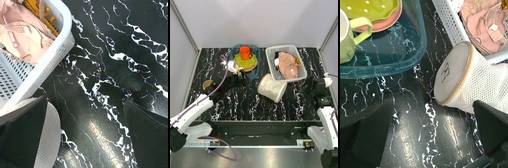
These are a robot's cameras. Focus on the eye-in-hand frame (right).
- Left or right: where is the laundry bag seen at (477,82) relative to the jaws?
- Right, judging by the image.
- How far in the gripper's pointing direction does the laundry bag seen at (477,82) lie beyond the fingertips?
- 99 mm along the approach axis.
